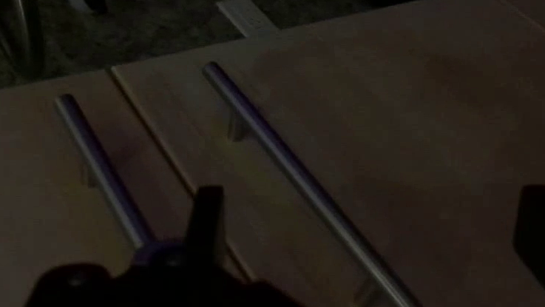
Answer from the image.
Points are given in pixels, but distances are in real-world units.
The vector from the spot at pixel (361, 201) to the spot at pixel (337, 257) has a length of 0.045 m.
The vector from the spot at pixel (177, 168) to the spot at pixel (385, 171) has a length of 0.132 m.
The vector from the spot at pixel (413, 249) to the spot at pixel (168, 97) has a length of 0.178 m.
